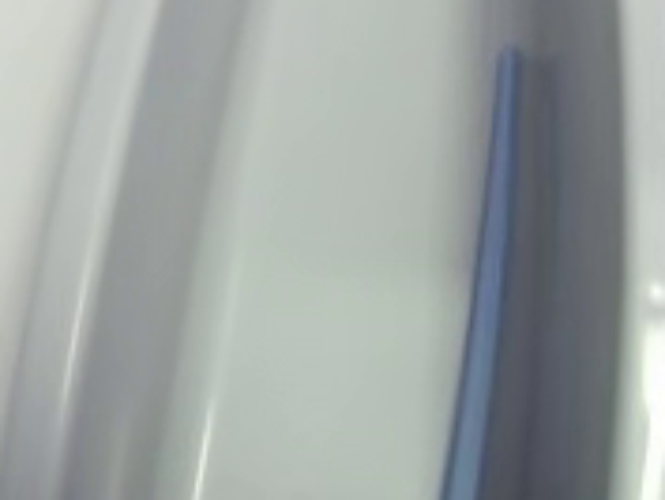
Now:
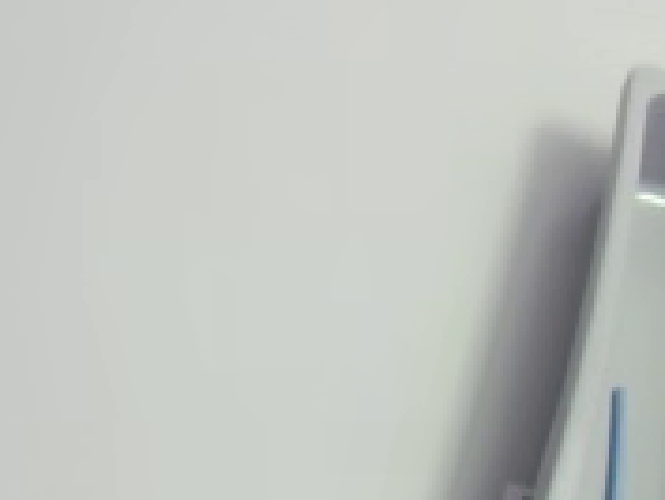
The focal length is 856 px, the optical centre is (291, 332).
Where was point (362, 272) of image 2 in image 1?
out of view
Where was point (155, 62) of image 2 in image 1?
out of view
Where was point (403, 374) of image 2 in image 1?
out of view
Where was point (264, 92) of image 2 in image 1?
out of view
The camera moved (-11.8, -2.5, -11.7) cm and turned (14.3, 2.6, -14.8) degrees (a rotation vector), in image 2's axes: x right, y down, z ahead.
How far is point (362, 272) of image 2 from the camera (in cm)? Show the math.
Match in image 1: out of view, so can't triangulate
Depth ≈ 32.5 cm
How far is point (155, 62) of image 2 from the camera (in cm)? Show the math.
Match in image 1: out of view, so can't triangulate
Depth ≈ 37.4 cm
